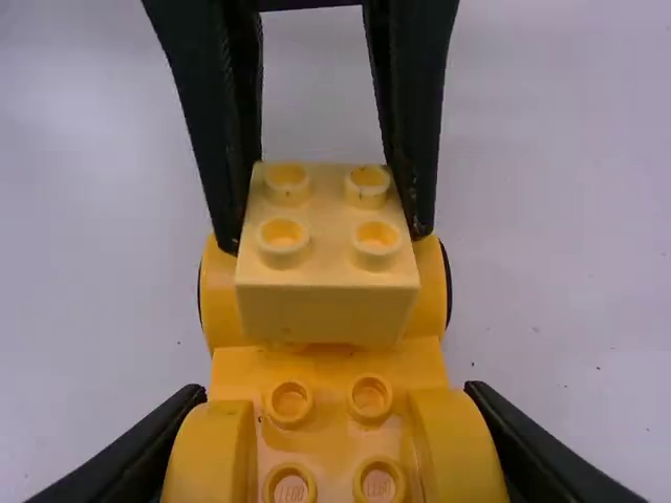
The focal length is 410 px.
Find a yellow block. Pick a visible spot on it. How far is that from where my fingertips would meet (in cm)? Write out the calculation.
Where the fingertips would meet: at (339, 406), depth ≈ 9.5 cm
Yellow block: at (327, 272), depth ≈ 7.4 cm
Forward = object depth − fingertip depth = 7.4 − 9.5 = -2.1 cm
Right of the fingertips ≈ -0.2 cm
Down from the fingertips ≈ -3.2 cm
Distance = √(forward² + right² + down²) = √((-2.1)² + (-0.2)² + (-3.2)²) = 3.8 cm
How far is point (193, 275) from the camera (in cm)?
13.1
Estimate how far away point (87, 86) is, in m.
0.202
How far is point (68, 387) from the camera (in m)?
0.109
